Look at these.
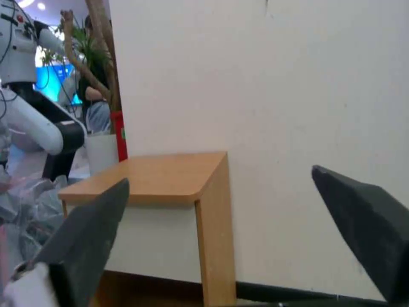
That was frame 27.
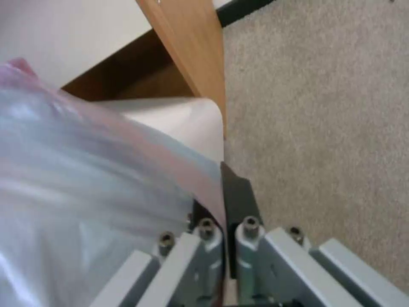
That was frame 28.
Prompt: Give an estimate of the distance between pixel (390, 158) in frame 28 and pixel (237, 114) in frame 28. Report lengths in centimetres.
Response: Around 31.9 centimeters, point to point.

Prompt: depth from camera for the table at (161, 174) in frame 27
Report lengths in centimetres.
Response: About 60.0 centimeters from the camera.

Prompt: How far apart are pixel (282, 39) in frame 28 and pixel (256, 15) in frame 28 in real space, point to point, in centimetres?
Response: The distance is about 12.5 centimeters.

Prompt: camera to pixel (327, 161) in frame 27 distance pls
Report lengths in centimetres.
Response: That's 68.4 centimeters.

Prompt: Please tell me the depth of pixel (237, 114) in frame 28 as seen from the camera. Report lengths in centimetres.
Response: Around 55.1 centimeters.

